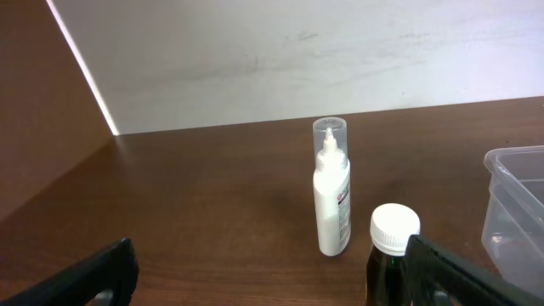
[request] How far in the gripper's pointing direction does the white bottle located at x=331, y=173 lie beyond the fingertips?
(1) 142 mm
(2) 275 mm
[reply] 1
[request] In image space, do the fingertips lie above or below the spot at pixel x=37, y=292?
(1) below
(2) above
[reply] 2
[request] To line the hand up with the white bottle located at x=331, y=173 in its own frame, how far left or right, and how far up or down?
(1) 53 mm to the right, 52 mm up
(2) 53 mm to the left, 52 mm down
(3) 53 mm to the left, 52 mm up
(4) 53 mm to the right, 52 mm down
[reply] 4
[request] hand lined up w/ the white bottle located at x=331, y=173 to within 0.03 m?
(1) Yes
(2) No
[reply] 2
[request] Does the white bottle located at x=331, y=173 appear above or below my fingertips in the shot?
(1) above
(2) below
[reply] 1
